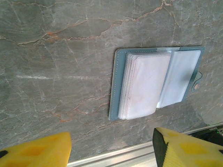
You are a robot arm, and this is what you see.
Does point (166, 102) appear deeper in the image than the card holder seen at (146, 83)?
Yes

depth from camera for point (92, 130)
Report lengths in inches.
Approximately 8.0 inches.

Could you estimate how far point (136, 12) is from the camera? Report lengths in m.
0.144 metres from the camera.

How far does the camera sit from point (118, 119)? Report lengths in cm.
About 21.6 centimetres from the camera.

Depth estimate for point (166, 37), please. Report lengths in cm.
Roughly 17.6 centimetres from the viewpoint.

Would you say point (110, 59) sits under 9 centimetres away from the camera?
No

